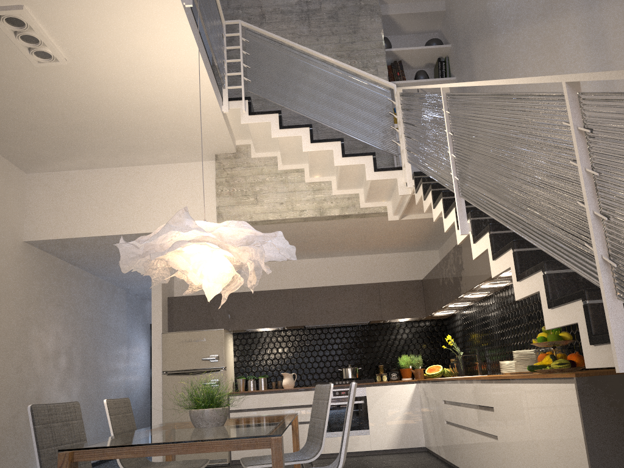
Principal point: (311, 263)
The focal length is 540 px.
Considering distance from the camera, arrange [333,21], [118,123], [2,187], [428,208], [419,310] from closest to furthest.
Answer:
[428,208] < [118,123] < [2,187] < [333,21] < [419,310]

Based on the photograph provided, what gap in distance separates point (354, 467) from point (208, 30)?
461cm

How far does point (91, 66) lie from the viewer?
14.3 feet

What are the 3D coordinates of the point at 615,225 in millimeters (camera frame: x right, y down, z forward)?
(917, -114, 1628)

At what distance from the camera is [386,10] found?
6714 millimetres

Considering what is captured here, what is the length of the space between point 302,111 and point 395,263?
3.33 m

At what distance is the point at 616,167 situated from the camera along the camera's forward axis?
5.26 ft

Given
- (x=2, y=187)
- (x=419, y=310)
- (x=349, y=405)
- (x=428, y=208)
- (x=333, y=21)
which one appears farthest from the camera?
(x=419, y=310)

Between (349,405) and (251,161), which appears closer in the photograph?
(349,405)

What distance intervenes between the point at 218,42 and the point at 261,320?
12.2ft

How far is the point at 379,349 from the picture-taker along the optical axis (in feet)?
25.1

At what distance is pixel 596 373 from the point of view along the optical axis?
2.67 meters

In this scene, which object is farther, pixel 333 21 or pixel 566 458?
pixel 333 21

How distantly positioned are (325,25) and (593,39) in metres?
3.75

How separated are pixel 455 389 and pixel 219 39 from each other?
3.97m

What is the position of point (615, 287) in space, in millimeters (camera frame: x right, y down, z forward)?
(929, 72, 1651)

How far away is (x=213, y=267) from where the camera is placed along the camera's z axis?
3387 millimetres

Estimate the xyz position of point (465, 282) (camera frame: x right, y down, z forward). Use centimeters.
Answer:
(153, 19, 539)

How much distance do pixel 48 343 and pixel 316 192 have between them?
12.3ft

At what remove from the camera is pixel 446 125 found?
341 cm

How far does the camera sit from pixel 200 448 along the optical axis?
2443mm

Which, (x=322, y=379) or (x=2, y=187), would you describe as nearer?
(x=2, y=187)

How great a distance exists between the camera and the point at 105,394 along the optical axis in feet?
26.9
